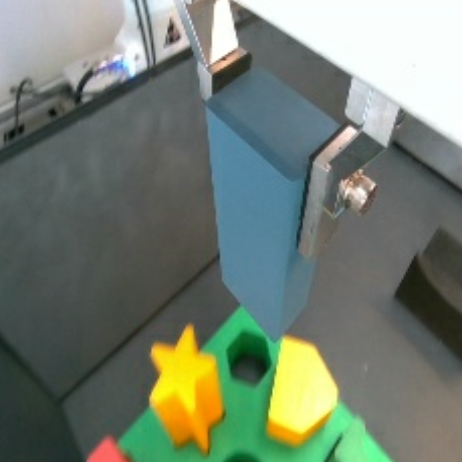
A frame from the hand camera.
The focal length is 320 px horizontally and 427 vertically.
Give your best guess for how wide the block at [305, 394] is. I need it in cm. That'd be about 6.1 cm.
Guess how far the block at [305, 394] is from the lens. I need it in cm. Roughly 29.4 cm.
